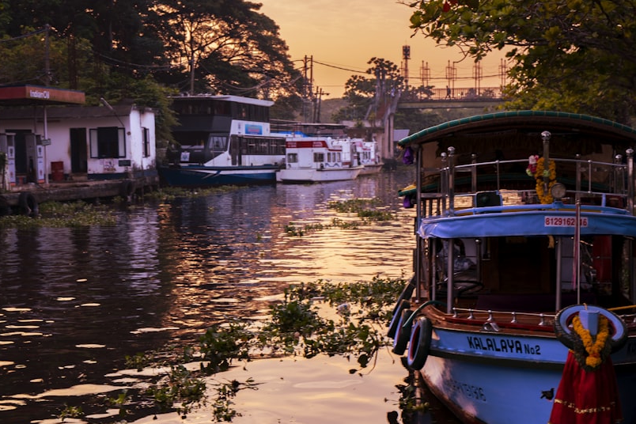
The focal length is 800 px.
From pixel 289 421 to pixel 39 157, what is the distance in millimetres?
36021

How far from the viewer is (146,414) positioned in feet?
34.7

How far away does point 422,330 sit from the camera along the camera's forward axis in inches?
395

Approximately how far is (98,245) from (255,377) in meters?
16.4

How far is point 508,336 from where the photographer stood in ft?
28.8

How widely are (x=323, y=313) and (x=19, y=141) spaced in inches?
1489

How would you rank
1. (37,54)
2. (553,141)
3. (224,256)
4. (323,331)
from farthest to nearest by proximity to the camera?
(37,54) → (224,256) → (323,331) → (553,141)

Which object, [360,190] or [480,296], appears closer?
[480,296]

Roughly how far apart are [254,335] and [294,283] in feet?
17.9

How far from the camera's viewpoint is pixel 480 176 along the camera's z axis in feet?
41.9

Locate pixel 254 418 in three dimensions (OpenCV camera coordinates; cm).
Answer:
(-83, 270, 1055)

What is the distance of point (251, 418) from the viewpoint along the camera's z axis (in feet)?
34.5

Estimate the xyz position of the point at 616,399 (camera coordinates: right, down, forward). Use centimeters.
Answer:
(305, 192, 814)

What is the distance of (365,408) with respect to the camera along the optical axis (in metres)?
11.0

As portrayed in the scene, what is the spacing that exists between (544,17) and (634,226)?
6.83 meters

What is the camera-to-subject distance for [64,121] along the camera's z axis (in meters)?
49.8

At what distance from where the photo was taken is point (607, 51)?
1848 centimetres

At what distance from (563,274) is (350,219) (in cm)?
2614

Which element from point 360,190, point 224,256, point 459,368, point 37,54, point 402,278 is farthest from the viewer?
point 360,190

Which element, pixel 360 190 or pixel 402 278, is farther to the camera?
pixel 360 190

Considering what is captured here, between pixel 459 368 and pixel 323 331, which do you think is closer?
pixel 459 368

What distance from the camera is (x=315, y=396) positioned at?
11430 mm

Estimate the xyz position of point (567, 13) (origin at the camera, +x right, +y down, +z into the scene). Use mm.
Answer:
(5041, -4002, 16126)
